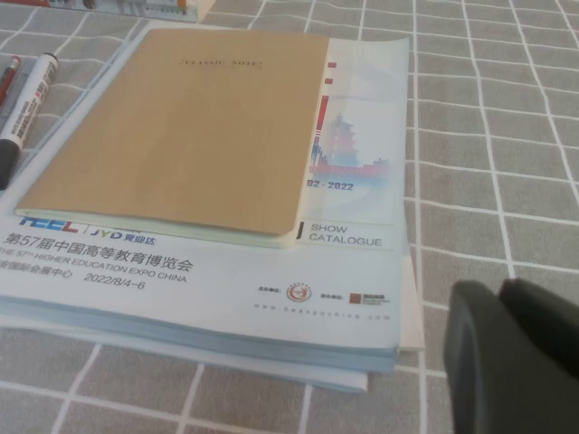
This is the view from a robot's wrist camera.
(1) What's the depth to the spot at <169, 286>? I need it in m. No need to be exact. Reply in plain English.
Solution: The z-distance from the camera to the spot at <169, 286> is 0.25 m.
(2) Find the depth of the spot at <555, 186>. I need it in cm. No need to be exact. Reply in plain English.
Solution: From the viewpoint of this photo, the spot at <555, 186> is 34 cm away.
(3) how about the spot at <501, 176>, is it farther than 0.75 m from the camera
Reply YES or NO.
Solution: NO.
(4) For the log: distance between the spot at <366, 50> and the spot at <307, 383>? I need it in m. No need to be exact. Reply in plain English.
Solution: The spot at <366, 50> and the spot at <307, 383> sit about 0.28 m from each other.
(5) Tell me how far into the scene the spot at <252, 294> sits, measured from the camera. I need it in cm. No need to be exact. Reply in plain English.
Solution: Seen from the camera, the spot at <252, 294> lies at a depth of 24 cm.
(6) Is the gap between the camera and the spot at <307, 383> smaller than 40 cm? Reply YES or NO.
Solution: YES.
